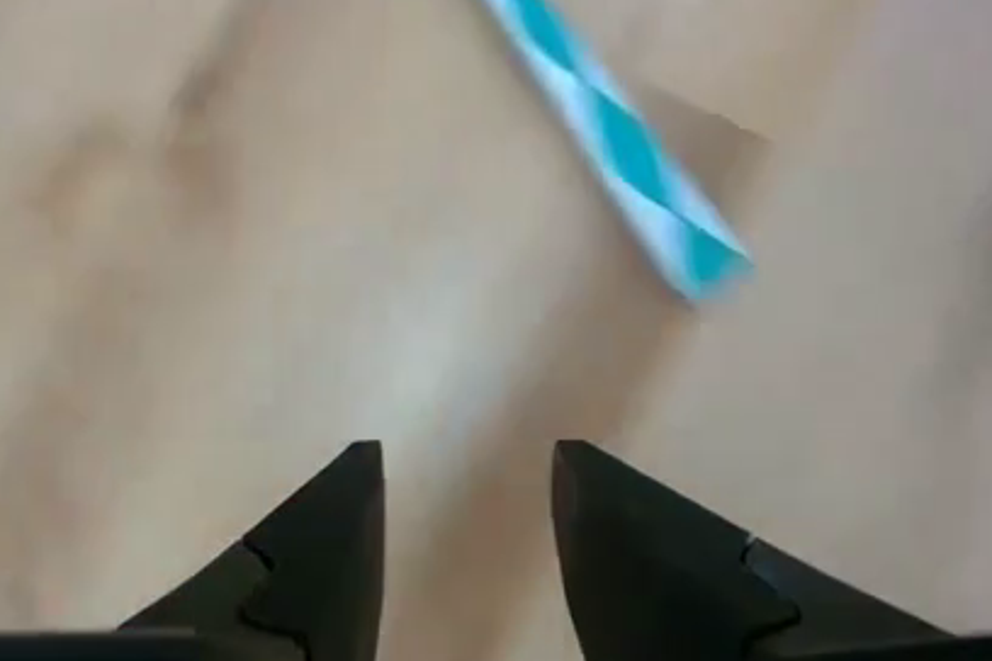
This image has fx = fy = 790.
To reach the teal-and-white handle @ <684, 234>, how far do I go left or right, up or down, forward or back?
Estimate: 48 mm right, 21 mm up and 61 mm forward.
